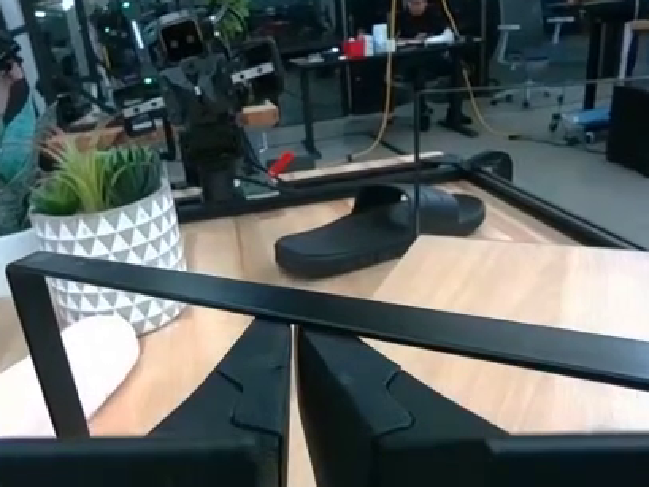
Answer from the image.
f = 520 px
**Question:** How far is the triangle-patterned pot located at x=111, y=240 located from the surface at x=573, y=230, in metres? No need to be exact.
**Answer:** 0.5 metres.

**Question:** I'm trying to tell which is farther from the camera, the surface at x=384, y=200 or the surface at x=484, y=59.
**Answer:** The surface at x=484, y=59.

